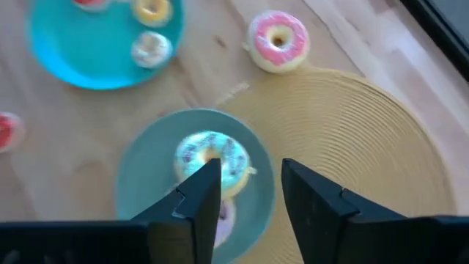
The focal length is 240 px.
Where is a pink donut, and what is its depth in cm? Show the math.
Pixel: (277, 35)
Endpoints: (248, 42), (308, 42)
Span in pixels = 308 − 248 = 60 px
Real span ≈ 8.0 cm
Distance from the camera = focal length × real span / span in pixels = 240 × 8.0 / 60 = 32.0 cm
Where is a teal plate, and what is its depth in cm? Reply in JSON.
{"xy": [147, 175], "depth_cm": 28.7}
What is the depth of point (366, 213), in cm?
6.0
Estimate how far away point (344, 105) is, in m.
0.331
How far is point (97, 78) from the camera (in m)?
0.313
